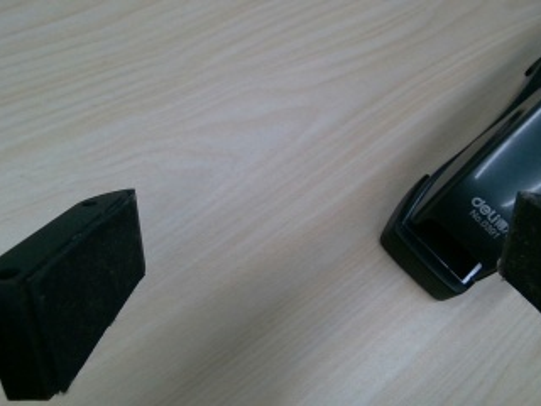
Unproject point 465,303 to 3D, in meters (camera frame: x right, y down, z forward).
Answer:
(0.099, 0.051, 0.178)

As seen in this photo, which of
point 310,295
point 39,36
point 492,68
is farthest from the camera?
point 492,68

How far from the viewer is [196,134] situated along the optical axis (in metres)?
0.193

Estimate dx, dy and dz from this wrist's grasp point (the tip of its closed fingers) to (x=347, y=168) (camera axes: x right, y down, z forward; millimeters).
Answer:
(24, -21, 88)

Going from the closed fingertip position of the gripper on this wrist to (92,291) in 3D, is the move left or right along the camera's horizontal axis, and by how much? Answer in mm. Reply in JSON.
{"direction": "left", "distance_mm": 53}

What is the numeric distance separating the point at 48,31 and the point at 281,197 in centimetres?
15.3

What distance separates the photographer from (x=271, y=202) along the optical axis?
0.184 metres

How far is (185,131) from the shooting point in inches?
7.59

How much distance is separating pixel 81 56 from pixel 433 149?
0.202 meters

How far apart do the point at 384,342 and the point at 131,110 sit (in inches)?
6.65

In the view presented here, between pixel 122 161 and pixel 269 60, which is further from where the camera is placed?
pixel 269 60

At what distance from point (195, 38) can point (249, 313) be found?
158 millimetres

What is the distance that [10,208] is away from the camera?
167 mm

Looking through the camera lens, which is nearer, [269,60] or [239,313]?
[239,313]

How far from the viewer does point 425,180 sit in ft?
0.635

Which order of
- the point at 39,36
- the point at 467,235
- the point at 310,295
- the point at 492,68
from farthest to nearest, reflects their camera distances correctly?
1. the point at 492,68
2. the point at 39,36
3. the point at 310,295
4. the point at 467,235

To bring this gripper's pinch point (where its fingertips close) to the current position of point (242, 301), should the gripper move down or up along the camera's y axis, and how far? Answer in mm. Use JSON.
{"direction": "down", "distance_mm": 42}

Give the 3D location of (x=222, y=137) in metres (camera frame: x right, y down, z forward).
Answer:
(-0.025, -0.034, 0.194)

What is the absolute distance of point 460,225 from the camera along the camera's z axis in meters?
0.149

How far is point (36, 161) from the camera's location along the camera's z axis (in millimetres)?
176

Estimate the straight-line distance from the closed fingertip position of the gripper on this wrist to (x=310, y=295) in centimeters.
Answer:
7.2

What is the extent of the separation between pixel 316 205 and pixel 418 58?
5.25 inches

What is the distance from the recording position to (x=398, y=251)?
0.176 metres

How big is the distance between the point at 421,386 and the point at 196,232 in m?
0.125

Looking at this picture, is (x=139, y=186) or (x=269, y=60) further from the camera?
(x=269, y=60)

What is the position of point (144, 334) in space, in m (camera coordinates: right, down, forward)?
(-0.051, 0.054, 0.155)

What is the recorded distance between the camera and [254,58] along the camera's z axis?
21.7cm
